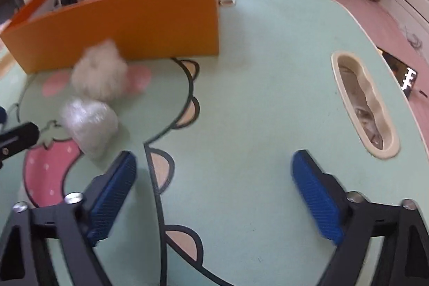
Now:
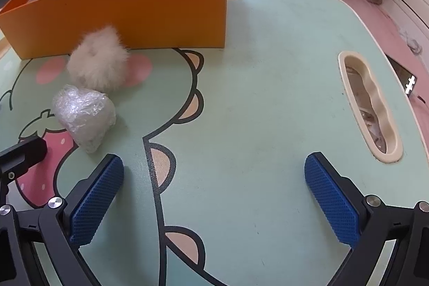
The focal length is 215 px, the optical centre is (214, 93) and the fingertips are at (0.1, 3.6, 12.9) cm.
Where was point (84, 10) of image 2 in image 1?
[83, 26]
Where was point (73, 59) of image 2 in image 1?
[76, 72]
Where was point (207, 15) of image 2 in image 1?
[199, 27]
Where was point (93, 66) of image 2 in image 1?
[96, 78]
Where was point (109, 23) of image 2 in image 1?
[109, 37]
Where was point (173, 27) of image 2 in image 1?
[168, 39]
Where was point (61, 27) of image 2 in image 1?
[63, 42]
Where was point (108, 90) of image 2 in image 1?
[110, 100]
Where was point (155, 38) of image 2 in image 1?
[153, 49]
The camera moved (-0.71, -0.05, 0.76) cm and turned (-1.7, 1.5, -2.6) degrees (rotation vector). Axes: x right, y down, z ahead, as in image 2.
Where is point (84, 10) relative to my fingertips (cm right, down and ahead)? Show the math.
In image 1: (83, 26)
Lens distortion: too large to triangulate
Depth ~ 13.3 cm
Right of the camera ~ -9.8 cm
Down from the camera ~ -6.3 cm
Offset = (right, down, depth) - fingertips = (-9.8, -6.3, 13.3) - (0.1, 3.6, 12.9) = (-9.9, -9.9, 0.4) cm
Between the fingers? no
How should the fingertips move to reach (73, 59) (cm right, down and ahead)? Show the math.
In image 1: (76, 72)
Lens distortion: too large to triangulate
Depth ~ 13.2 cm
Right of the camera ~ -10.3 cm
Down from the camera ~ -2.5 cm
Offset = (right, down, depth) - fingertips = (-10.3, -2.5, 13.2) - (0.1, 3.6, 12.9) = (-10.4, -6.1, 0.3) cm
Between the fingers? no
